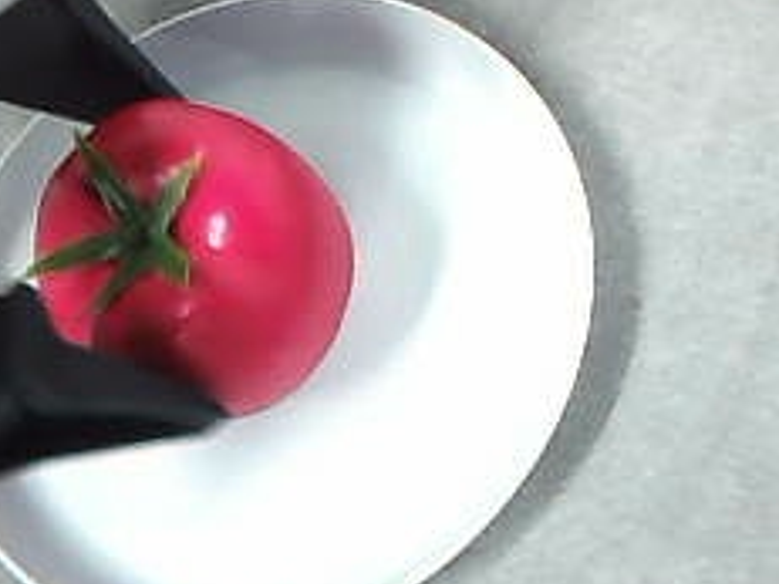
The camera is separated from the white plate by 386 millimetres.
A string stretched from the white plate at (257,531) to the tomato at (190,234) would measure 87 millimetres.
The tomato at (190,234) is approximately 77 millimetres in width.
